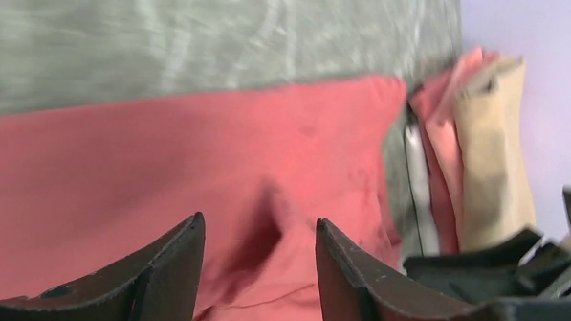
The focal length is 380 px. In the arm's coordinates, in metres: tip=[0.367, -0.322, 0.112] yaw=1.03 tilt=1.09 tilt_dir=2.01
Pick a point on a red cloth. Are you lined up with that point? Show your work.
Red cloth: pixel (75, 187)
Spot straight below the gripper: (143, 204)
Gap right in the picture ≈ -0.037 m
Gap up in the picture ≈ 0.011 m
Picture right, in the arm's axes = (cos(yaw), sin(yaw)) = (cos(1.03), sin(1.03)) = (0.515, 0.857)
Picture up, in the arm's axes = (-sin(yaw), cos(yaw)) = (-0.857, 0.515)
Move = gap right · picture right + gap up · picture up = -0.037 · (0.515, 0.857) + 0.011 · (-0.857, 0.515) = (-0.028, -0.026) m
Target = tip + move = (0.367, -0.322) + (-0.028, -0.026) = (0.339, -0.348) m
Distance to move = √((-0.028)² + (-0.026)²) = 0.038 m
Lined up (within 0.02 m)? 0.038 ≥ 0.02, so no
